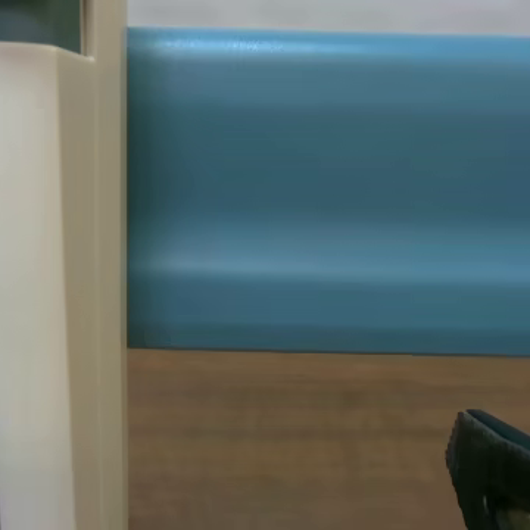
How far is the stand located at x=36, y=280 from where the fingertips are? Report lengths in inches.
2 inches

